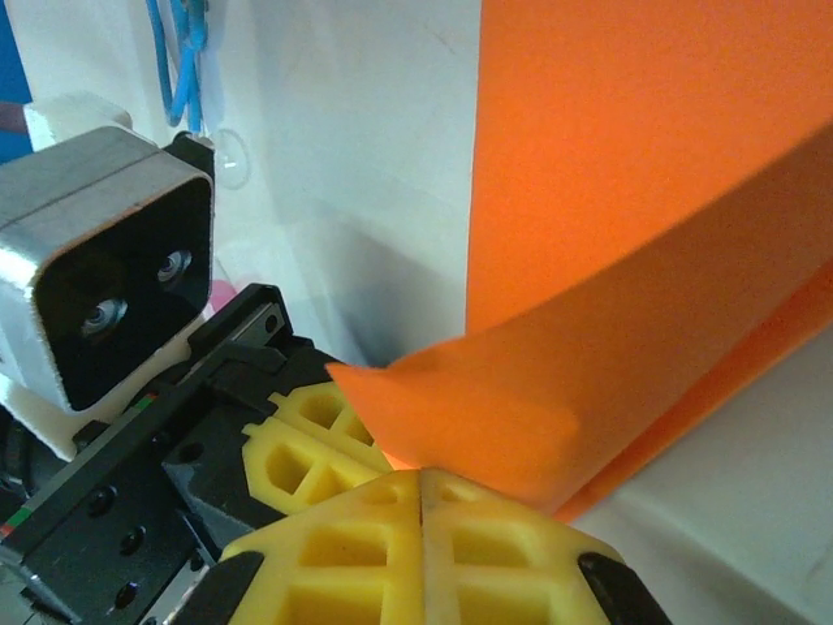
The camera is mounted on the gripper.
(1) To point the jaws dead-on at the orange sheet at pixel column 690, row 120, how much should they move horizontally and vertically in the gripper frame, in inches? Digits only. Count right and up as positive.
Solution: (+1.3, +2.6)
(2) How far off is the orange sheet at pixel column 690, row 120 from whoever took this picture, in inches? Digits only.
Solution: 2.6
